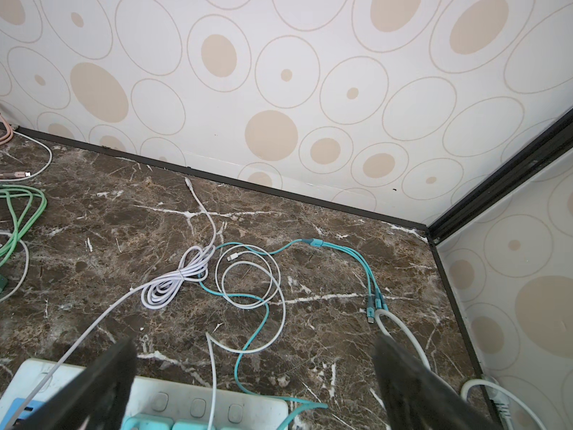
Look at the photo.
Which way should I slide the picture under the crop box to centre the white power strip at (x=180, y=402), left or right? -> right
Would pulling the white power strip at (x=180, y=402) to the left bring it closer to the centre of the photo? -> no
